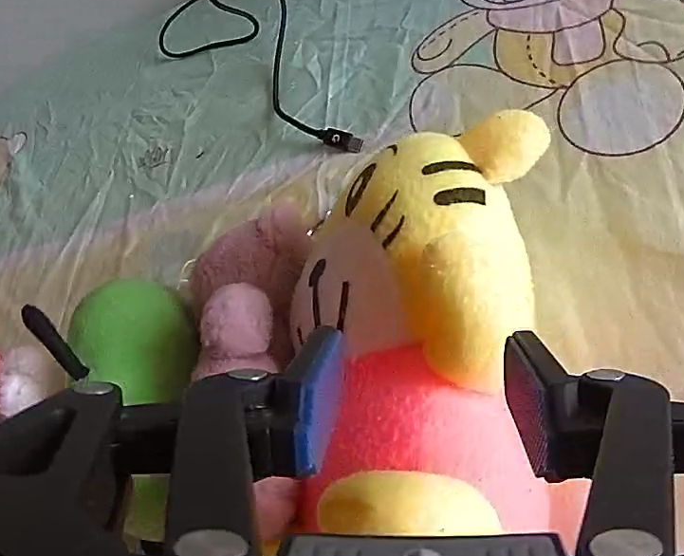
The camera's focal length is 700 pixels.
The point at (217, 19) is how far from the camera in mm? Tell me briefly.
About 579 mm from the camera.

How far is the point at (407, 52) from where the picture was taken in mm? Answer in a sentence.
Its depth is about 422 mm.

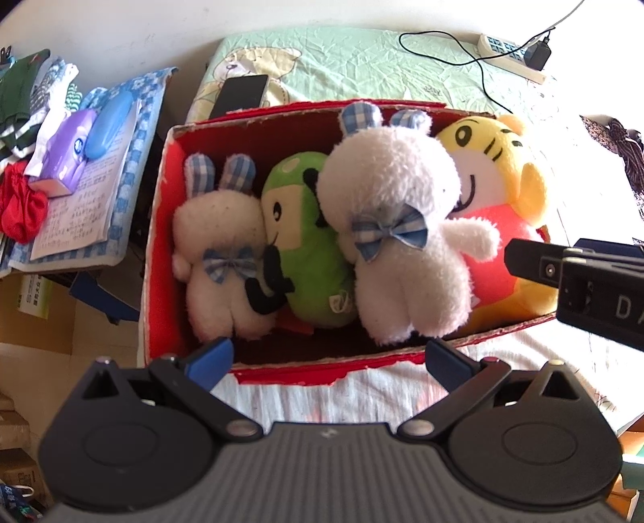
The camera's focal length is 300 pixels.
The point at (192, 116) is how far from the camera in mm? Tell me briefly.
About 377 mm from the camera.

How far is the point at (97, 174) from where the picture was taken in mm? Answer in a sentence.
Its depth is about 357 mm.

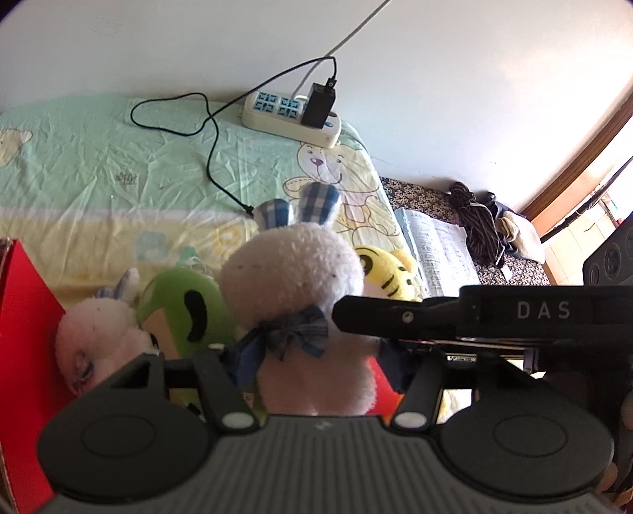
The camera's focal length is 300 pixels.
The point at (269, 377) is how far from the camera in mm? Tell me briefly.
About 129 mm from the camera.

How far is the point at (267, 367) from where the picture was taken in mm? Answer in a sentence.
Its depth is about 130 mm.

